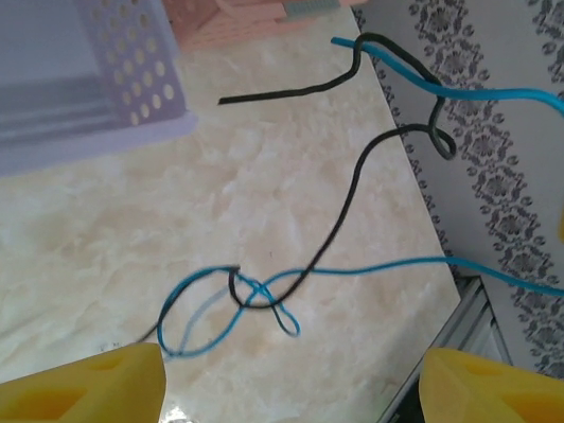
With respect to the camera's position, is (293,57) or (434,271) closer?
(293,57)

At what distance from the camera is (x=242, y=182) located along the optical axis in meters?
0.36

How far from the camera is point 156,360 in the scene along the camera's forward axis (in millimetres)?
90

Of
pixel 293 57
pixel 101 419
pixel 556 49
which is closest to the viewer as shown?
pixel 101 419

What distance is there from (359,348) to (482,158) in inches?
12.94

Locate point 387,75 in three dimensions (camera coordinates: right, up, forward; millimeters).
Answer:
(158, 203, 620)

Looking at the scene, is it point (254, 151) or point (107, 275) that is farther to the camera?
point (254, 151)

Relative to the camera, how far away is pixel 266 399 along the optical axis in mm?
337

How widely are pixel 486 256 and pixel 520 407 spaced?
0.61 metres

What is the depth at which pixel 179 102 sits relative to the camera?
0.24 meters

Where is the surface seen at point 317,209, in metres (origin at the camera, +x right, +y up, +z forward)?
(0.036, 0.002, 0.422)

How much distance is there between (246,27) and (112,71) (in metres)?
0.11

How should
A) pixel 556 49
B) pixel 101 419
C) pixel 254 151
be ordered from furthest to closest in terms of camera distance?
pixel 556 49, pixel 254 151, pixel 101 419

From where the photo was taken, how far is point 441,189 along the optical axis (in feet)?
2.06

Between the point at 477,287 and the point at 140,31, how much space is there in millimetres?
583

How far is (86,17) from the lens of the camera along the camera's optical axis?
28.3cm

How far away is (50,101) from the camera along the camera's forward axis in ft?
0.88

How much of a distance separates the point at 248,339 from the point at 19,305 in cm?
16.5

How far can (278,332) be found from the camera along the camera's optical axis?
0.36 metres

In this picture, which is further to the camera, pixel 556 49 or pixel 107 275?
pixel 556 49

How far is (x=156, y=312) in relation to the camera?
0.952 ft

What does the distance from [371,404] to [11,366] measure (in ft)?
1.07

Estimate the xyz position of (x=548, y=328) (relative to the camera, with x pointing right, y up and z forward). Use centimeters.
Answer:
(39.1, -17.1, 59.7)
